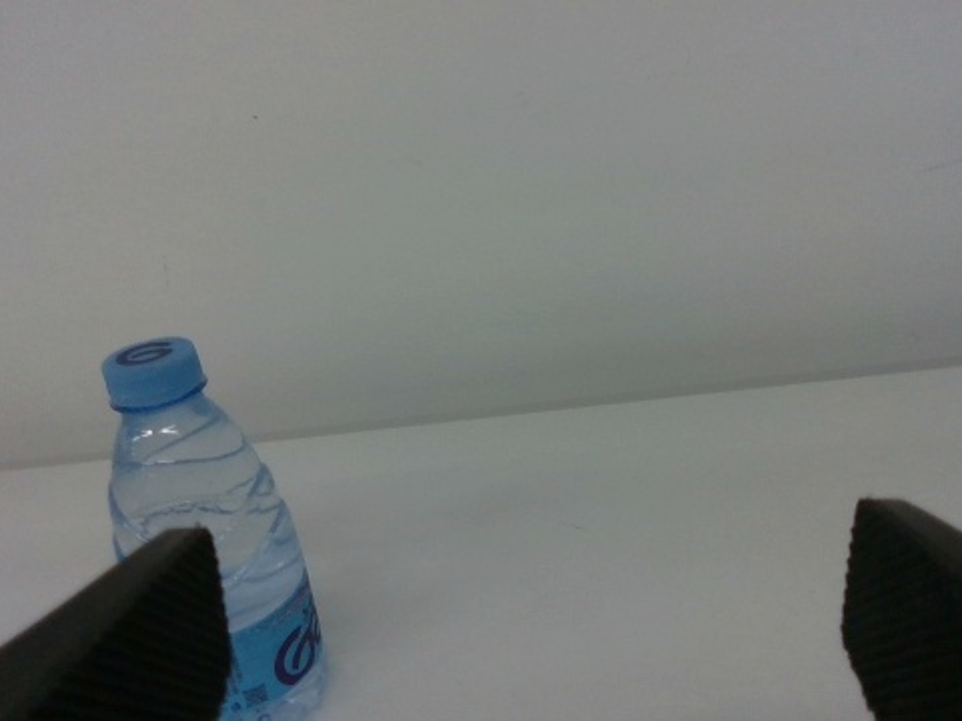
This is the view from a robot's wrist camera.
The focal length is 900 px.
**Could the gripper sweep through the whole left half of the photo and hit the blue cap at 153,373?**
yes

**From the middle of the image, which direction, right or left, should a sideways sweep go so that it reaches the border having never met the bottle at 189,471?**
right

